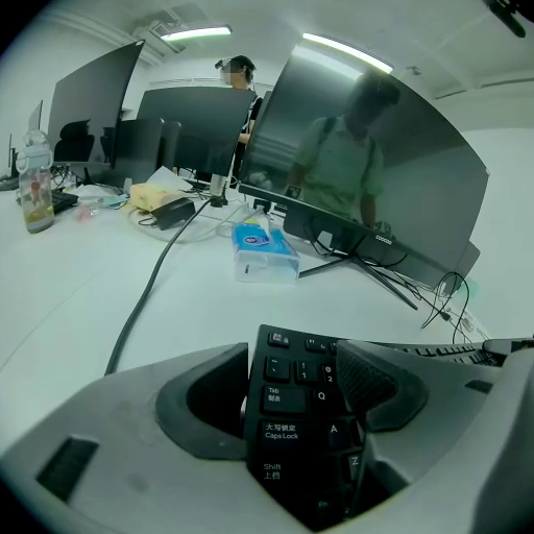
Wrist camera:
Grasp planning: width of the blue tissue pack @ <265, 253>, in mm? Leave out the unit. 88
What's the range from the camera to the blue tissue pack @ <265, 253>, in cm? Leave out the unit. 21.7
